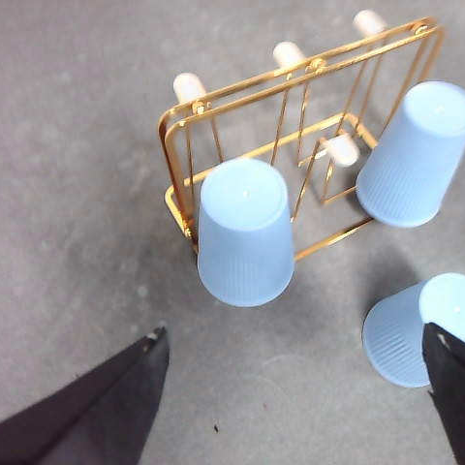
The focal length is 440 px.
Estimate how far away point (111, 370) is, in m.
0.097
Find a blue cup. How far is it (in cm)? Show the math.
Pixel: (245, 259)
Edges: (199, 232), (292, 232)
Size in the image = 292 - 199 = 93 px
Actual size: about 6.5 cm
Distance = focal length * actual size / size in the image = 440 * 6.5 / 93 = 30.8 cm
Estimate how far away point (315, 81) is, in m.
0.528
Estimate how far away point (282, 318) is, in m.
0.405
